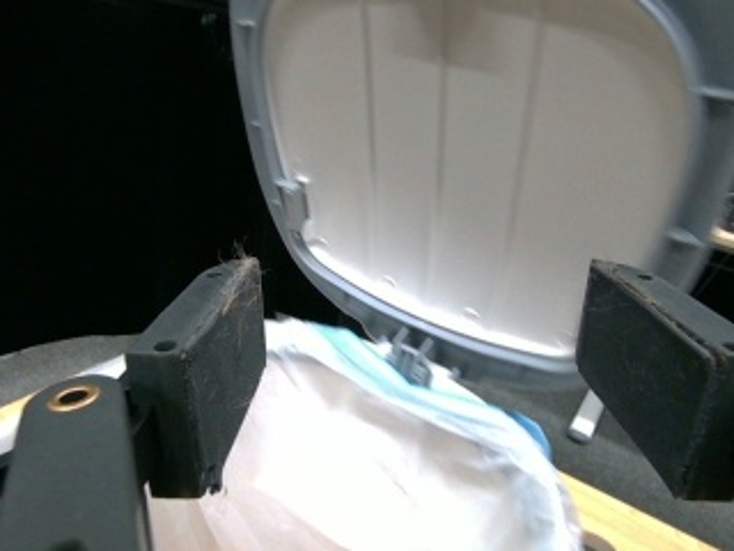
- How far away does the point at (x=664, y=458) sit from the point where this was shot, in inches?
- 3.0 inches
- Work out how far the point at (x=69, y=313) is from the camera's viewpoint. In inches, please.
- 48.7 inches
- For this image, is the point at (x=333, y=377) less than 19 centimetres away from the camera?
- No
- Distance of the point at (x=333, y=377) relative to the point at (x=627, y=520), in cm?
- 40.1 centimetres
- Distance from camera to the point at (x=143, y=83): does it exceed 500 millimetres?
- Yes
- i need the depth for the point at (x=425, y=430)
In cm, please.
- 23.1 centimetres
